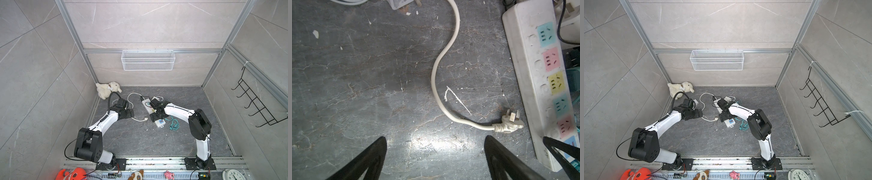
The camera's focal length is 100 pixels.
Say the move that gets the fingers lined up with the white power strip at x=522, y=65. Answer in a sentence. -> Correction is 15.9 cm to the right and 3.5 cm up.
depth from camera for the white power strip at x=522, y=65
Answer in a sentence. -> It's roughly 18.3 cm from the lens.
